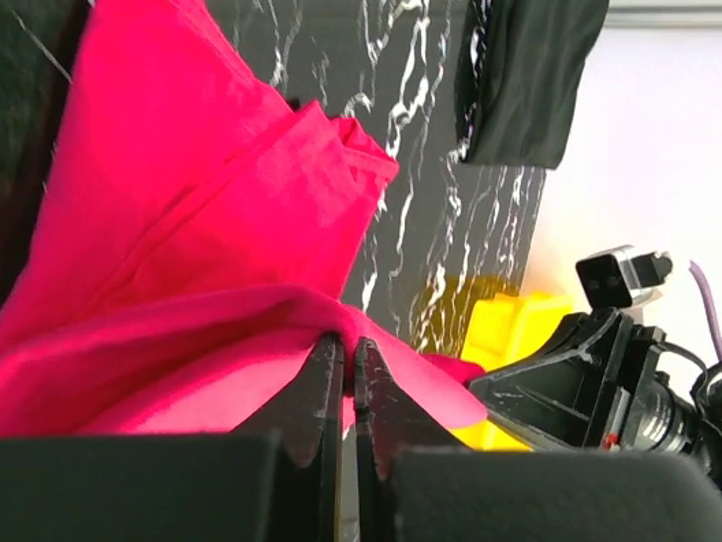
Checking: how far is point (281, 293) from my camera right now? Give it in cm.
15.6 centimetres
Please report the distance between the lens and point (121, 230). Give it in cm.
23.5 centimetres
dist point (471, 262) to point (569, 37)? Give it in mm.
268 millimetres
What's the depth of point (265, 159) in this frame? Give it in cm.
28.6 centimetres
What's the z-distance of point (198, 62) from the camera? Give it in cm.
24.2 centimetres
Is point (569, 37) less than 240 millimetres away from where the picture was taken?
No
